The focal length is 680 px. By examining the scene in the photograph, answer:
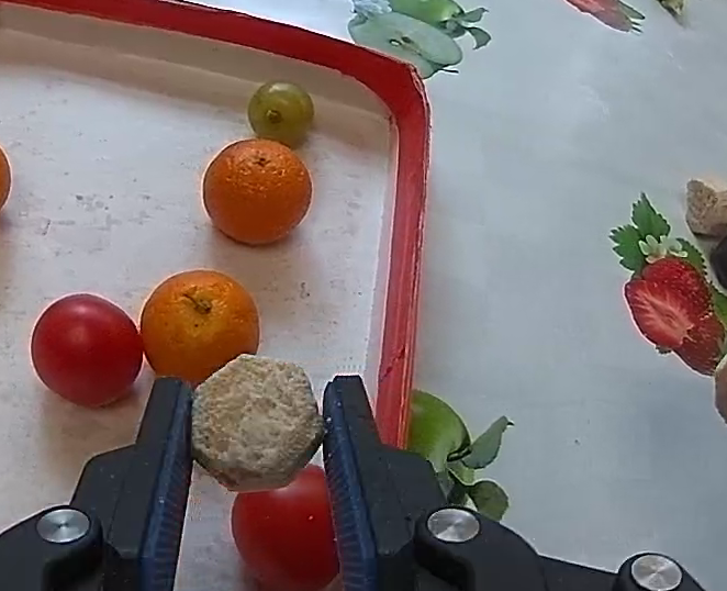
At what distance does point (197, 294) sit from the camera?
182 millimetres

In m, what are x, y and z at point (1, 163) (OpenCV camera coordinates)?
(-0.117, -0.042, 0.195)

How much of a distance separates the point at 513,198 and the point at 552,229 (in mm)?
22

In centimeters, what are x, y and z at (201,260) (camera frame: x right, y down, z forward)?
(-5.5, -1.1, 22.4)

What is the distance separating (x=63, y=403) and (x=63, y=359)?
0.024m

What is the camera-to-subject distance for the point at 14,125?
0.234m

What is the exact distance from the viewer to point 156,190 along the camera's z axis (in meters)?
0.235

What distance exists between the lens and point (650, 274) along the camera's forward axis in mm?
287

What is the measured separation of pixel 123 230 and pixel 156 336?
60 millimetres

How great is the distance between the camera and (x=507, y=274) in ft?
0.864

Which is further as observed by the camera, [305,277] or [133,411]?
[305,277]

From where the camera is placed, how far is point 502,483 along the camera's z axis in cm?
21.3

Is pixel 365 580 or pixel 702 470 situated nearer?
pixel 365 580

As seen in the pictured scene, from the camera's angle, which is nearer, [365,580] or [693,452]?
[365,580]

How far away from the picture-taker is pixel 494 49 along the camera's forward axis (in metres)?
0.351

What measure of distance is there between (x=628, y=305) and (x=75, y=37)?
269mm

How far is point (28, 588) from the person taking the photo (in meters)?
0.066

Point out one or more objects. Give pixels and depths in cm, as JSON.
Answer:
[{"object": "tomato", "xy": [287, 530], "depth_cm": 15.7}, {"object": "red tray", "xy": [405, 205], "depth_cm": 24.2}, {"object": "pale cane chunk", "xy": [257, 422], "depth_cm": 11.4}, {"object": "green grape", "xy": [281, 109], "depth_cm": 24.7}]
